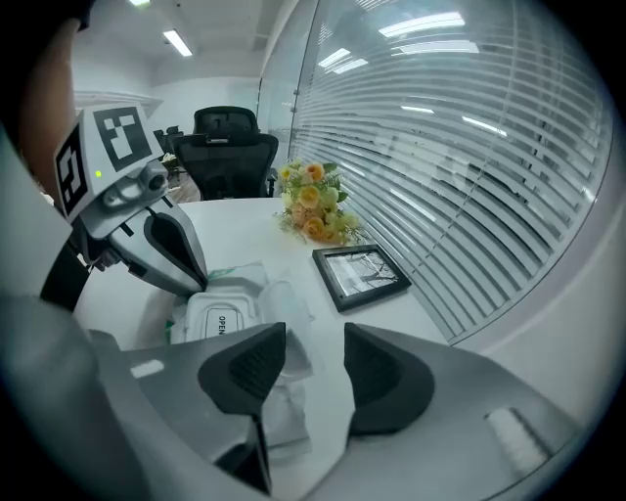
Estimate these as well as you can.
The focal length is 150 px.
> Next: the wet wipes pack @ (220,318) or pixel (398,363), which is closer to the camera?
Pretty sure it's pixel (398,363).
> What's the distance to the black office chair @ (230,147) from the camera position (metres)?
The depth is 0.568 metres.
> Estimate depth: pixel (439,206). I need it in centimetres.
The camera is 21.9 centimetres from pixel (439,206).
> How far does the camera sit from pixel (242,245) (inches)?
Its depth is about 10.2 inches.
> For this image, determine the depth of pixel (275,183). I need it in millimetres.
Close to 1196 millimetres.
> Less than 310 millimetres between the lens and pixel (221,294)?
yes
